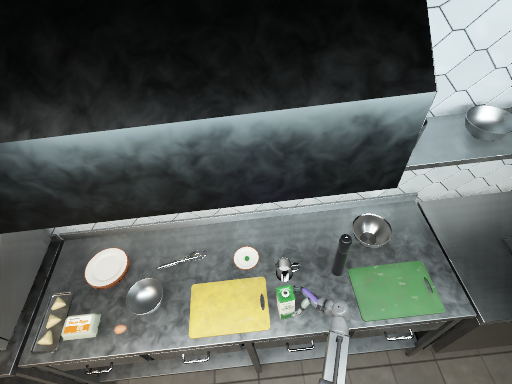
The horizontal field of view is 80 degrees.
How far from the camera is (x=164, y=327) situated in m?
1.441

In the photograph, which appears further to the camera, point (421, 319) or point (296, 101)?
point (421, 319)

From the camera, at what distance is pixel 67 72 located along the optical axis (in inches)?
21.75

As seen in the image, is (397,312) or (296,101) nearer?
(296,101)

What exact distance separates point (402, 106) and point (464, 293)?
128.7 cm

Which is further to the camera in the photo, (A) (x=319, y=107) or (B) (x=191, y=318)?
(B) (x=191, y=318)

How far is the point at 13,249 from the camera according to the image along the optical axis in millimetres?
1501

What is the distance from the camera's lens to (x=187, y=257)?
162.8 cm

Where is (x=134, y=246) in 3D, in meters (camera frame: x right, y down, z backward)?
(-0.699, 0.314, -1.746)

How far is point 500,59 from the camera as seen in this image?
3.816ft

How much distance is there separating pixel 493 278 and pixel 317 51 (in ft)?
5.156

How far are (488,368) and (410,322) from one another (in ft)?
3.848

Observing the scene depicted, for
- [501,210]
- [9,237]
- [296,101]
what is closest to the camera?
[296,101]

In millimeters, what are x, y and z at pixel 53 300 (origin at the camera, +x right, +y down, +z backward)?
(-1048, 561, -1570)

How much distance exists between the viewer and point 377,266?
153.8 centimetres

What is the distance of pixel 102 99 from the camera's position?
55.1 centimetres

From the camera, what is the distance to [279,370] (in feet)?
6.801

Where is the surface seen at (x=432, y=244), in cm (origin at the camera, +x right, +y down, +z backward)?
(93.2, 27.7, -160.2)

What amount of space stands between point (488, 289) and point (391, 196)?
0.628 m

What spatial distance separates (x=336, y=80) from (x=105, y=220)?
0.620 meters

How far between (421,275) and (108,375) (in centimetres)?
196.8

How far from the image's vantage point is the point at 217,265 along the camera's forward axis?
1626 mm

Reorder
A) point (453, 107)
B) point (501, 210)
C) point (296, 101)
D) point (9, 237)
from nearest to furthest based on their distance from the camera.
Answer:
point (296, 101)
point (453, 107)
point (9, 237)
point (501, 210)
